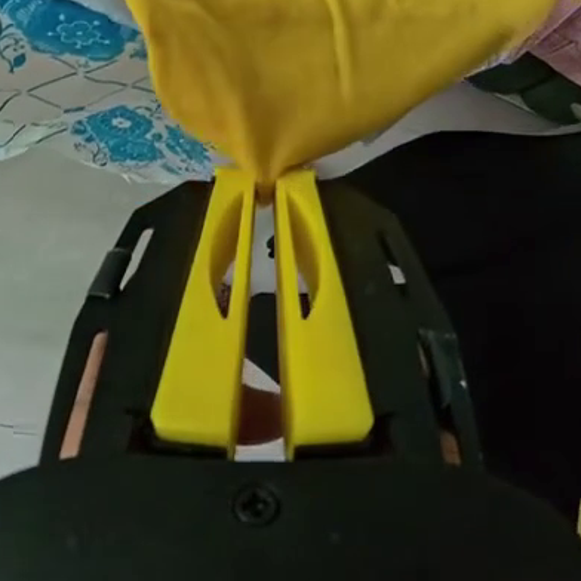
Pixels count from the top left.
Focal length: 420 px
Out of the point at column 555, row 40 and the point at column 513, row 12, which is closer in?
The point at column 513, row 12
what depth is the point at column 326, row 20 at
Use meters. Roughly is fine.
Approx. 0.18 meters
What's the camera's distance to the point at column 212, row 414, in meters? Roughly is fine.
Approx. 0.07 meters
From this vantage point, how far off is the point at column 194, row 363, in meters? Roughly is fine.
Approx. 0.07 meters
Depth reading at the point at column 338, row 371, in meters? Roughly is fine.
Approx. 0.08 meters
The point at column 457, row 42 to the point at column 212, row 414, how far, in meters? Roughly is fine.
Approx. 0.27 meters
